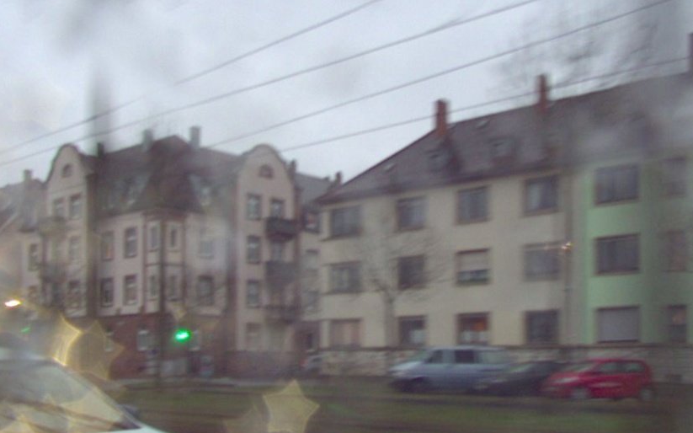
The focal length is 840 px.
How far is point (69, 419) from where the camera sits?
5000mm

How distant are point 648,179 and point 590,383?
1380cm

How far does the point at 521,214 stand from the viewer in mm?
41471

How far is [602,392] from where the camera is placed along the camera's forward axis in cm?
2709

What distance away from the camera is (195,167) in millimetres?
24972

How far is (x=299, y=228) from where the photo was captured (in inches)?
2758

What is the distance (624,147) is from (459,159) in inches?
395

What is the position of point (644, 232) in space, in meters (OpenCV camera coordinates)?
(13.08, 0.75, 37.50)

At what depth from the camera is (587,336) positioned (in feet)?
126

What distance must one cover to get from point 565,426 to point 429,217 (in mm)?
29850

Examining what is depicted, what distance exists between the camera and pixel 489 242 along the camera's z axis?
42329 millimetres

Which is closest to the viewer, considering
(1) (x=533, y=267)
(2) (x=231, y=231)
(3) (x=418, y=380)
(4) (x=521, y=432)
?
(4) (x=521, y=432)

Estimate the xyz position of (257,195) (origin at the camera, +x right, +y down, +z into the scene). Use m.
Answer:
(-7.01, -1.59, 66.68)

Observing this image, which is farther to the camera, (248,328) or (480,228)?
(248,328)

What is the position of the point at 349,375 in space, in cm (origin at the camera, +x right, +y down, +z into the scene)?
(20, 872, 4701)

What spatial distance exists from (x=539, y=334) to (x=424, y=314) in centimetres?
639

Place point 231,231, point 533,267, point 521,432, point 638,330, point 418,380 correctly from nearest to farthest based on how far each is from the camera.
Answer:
point 521,432
point 418,380
point 638,330
point 533,267
point 231,231

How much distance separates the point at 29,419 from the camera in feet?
15.7

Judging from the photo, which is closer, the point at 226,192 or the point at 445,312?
the point at 445,312

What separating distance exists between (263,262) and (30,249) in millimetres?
20521

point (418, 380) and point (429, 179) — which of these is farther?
point (429, 179)

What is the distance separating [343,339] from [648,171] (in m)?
18.9

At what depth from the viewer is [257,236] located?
66.2 meters
